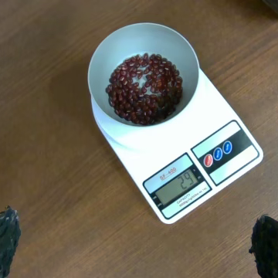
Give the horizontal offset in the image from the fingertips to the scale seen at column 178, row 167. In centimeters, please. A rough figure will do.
Estimate: 5 cm to the right.
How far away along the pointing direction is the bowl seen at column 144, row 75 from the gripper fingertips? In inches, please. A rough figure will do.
Roughly 10 in.
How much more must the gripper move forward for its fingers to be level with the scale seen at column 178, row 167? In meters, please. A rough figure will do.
0.19 m ahead.
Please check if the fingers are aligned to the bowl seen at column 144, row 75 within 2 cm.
yes
